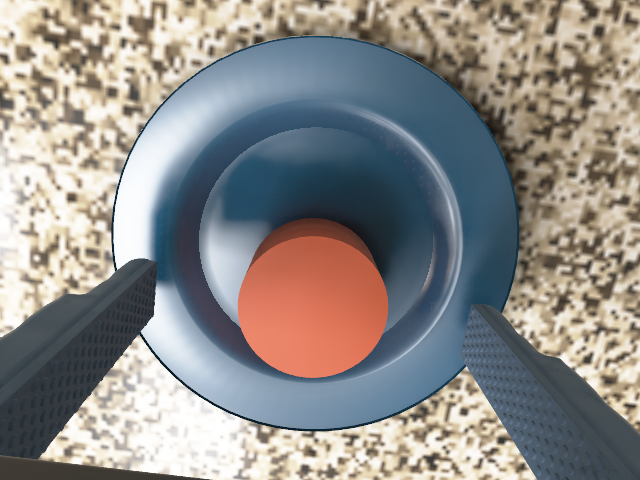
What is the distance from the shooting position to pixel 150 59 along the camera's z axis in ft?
0.703

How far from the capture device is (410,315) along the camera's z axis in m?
0.237

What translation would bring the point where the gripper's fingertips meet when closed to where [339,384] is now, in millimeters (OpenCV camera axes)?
(12, 40, 32)

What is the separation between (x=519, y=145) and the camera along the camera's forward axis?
0.740ft

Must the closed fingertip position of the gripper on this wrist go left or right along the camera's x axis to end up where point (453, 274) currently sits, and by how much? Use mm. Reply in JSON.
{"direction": "right", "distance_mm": 64}

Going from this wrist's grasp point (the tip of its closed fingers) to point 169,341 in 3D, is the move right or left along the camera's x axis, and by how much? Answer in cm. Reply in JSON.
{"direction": "left", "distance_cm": 6.7}

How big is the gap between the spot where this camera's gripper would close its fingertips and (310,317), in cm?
0.7

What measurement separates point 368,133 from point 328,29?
4.7 centimetres

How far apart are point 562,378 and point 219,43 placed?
18.2cm

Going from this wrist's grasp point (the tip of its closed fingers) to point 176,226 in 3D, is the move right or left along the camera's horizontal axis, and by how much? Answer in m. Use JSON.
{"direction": "left", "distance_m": 0.060}

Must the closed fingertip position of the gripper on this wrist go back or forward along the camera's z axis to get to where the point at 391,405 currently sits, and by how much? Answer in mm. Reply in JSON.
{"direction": "forward", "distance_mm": 34}

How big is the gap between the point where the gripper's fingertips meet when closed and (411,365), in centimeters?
6.3

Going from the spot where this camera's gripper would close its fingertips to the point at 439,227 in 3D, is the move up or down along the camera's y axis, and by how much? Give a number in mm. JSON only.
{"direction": "up", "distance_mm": 34}

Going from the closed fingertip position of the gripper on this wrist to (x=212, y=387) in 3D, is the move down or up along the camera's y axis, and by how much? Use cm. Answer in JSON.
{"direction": "down", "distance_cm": 4.1}

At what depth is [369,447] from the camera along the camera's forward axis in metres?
0.261

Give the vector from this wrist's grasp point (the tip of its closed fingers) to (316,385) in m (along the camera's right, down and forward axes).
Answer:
(0.001, 0.041, 0.032)

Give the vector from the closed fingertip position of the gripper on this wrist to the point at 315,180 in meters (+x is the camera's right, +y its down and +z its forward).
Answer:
(0.001, -0.055, 0.016)

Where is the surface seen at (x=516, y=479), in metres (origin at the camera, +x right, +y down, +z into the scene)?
(0.105, 0.128, 0.267)

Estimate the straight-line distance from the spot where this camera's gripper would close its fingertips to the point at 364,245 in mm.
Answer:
38

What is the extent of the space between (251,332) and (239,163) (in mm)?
74
